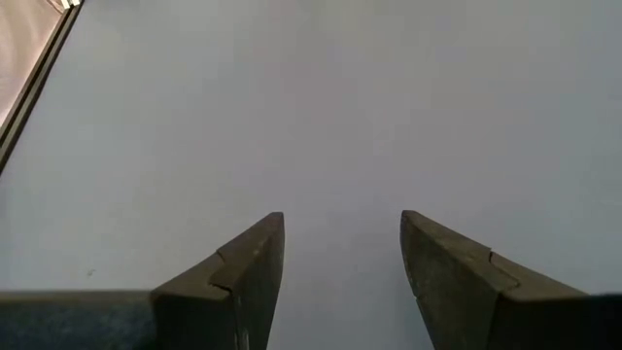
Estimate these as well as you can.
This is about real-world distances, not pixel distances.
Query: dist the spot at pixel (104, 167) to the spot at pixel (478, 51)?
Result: Just about 9.0 inches.
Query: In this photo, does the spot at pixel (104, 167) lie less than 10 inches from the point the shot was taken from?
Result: Yes.
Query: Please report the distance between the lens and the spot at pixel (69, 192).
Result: It's about 7.6 inches away.
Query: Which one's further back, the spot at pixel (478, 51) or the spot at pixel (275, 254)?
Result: The spot at pixel (478, 51) is further.
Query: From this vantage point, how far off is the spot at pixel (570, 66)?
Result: Somewhere near 5.8 inches.
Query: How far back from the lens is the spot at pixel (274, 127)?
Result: 6.9 inches or so.
